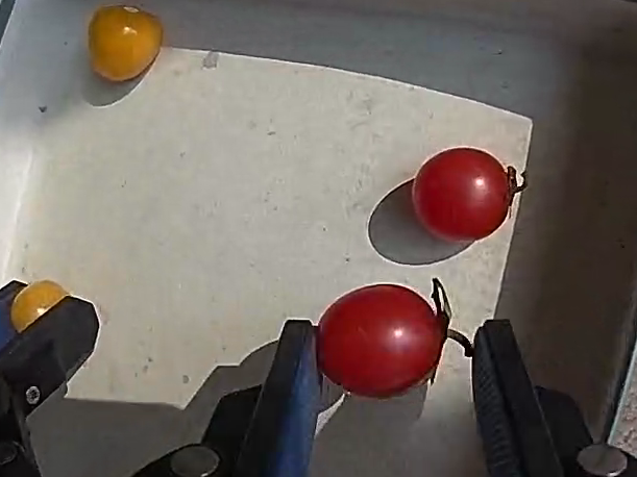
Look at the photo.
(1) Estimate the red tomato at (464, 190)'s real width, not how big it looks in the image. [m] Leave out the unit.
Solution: 0.022
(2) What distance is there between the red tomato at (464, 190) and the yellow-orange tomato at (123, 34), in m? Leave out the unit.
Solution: 0.117
